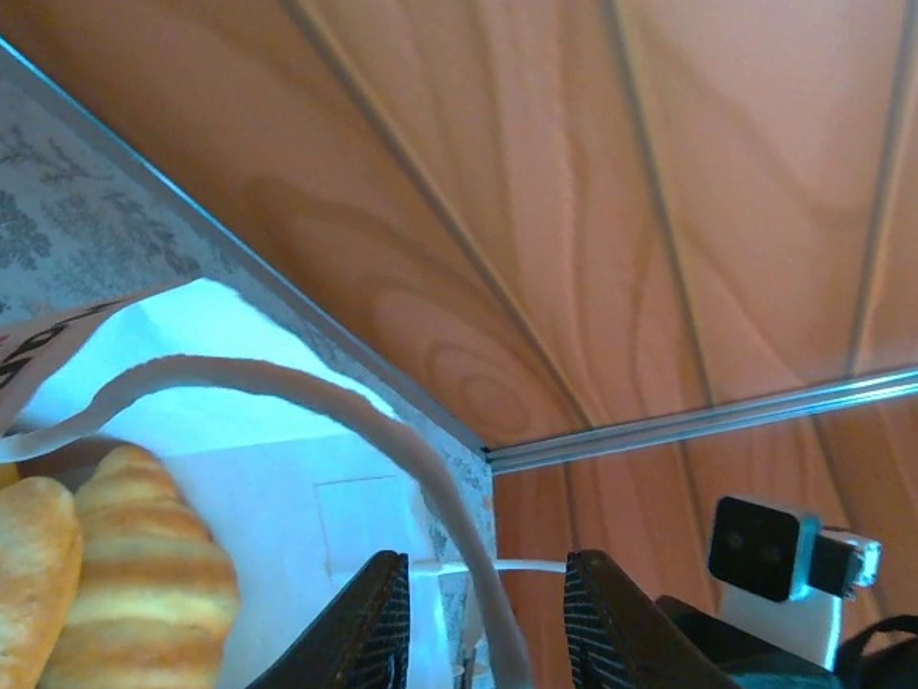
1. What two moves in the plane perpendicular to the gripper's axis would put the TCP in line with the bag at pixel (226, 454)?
Left by 11.1 centimetres and down by 7.6 centimetres
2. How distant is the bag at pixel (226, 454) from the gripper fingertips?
About 19.8 centimetres
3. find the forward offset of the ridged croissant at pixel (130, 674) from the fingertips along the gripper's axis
About 6.4 centimetres
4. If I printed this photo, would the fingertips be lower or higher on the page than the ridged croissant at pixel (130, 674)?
Higher
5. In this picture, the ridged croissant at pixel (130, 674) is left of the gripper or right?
Left
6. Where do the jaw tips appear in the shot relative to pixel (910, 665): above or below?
Above
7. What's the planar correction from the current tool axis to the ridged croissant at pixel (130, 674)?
Left by 12.0 centimetres and down by 11.1 centimetres
